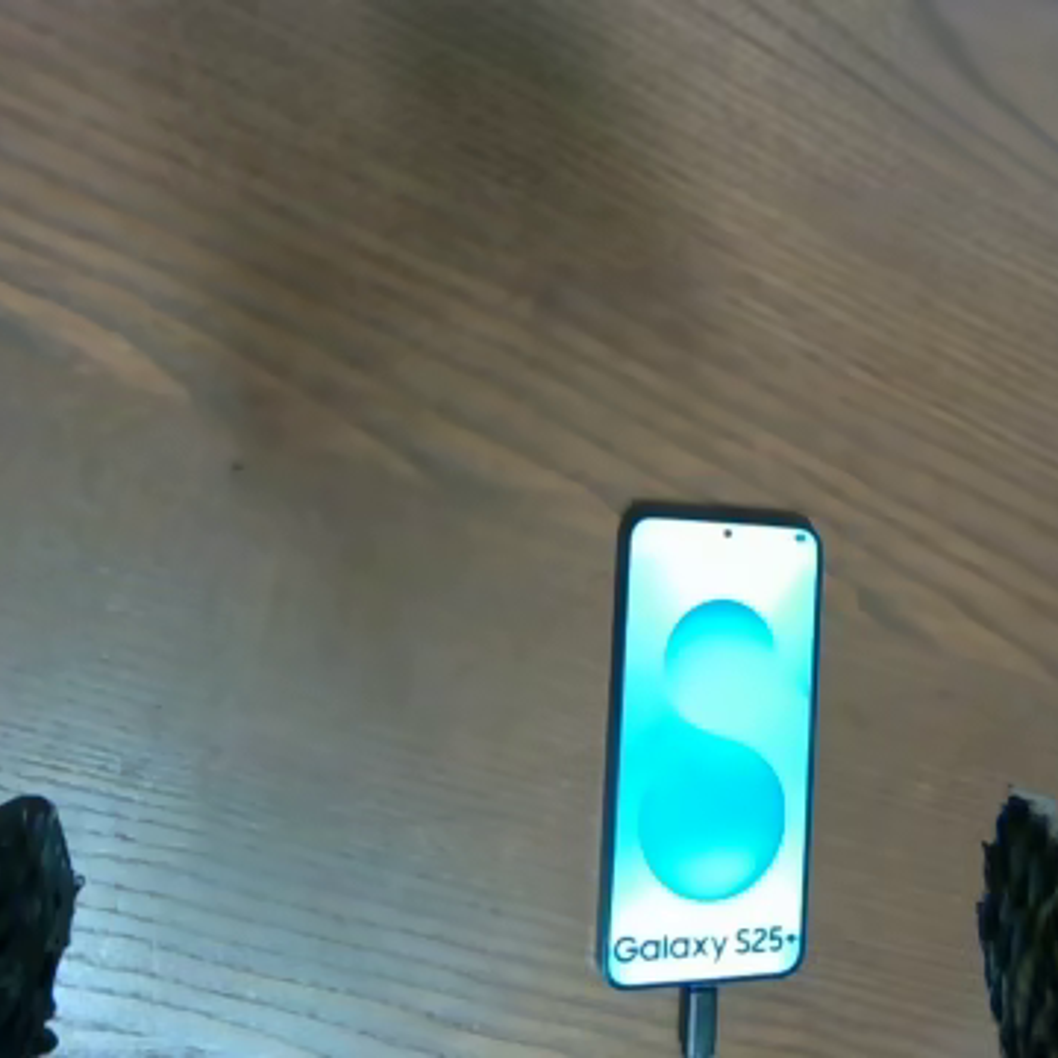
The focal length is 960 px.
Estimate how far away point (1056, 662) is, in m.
0.379
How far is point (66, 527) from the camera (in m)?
0.271
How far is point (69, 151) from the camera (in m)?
0.275
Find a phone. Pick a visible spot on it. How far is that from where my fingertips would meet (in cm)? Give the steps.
Where the fingertips would meet: at (536, 868), depth ≈ 9.5 cm
Phone: at (718, 562), depth ≈ 32.4 cm
Ahead = object depth - fingertip depth = 32.4 - 9.5 = 22.9 cm
Right of the fingertips ≈ 5.9 cm
Down from the fingertips ≈ -2.3 cm
Distance = sqrt(ahead^2 + right^2 + down^2) = sqrt(22.9^2 + 5.9^2 + (-2.3)^2) = 23.8 cm
